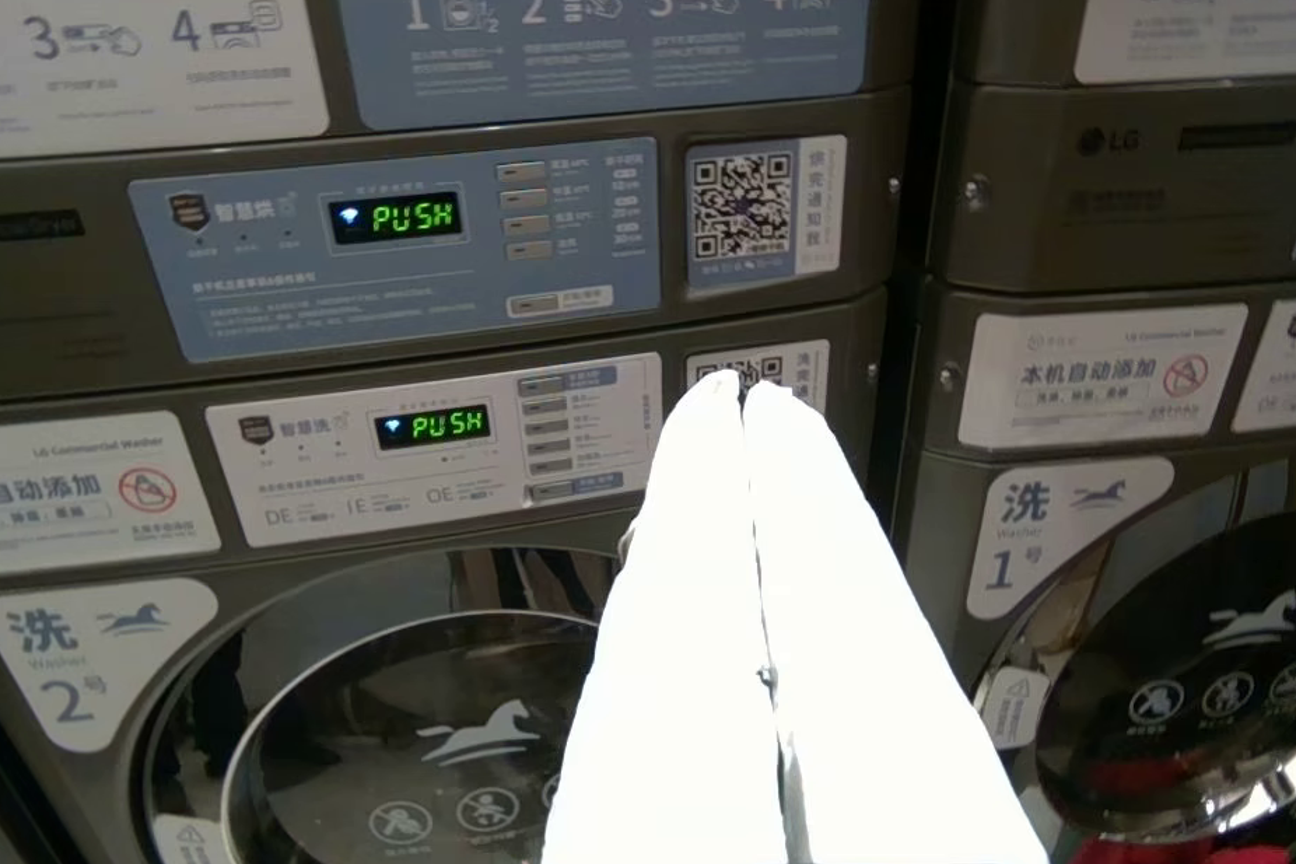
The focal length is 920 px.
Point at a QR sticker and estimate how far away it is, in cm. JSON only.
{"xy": [741, 184], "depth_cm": 54.9}
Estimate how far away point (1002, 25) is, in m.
0.534
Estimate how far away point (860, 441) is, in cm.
69.1
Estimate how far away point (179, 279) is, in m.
0.500
